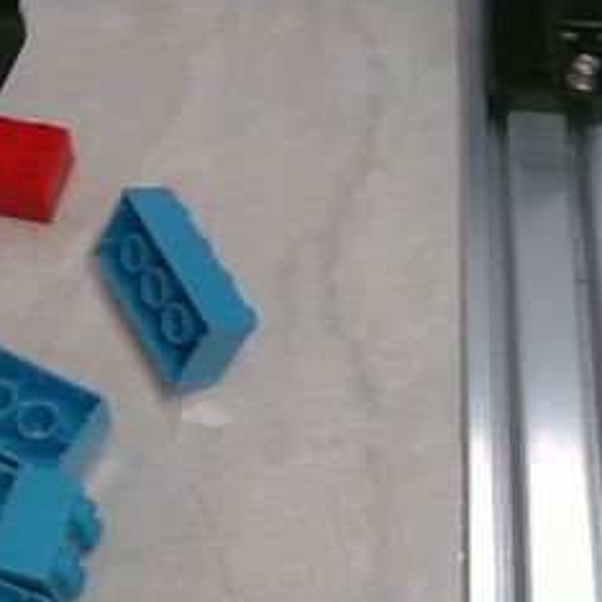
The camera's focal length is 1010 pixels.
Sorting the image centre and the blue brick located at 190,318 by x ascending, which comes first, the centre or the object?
The object.

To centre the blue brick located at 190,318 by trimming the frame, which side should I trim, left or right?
Right.

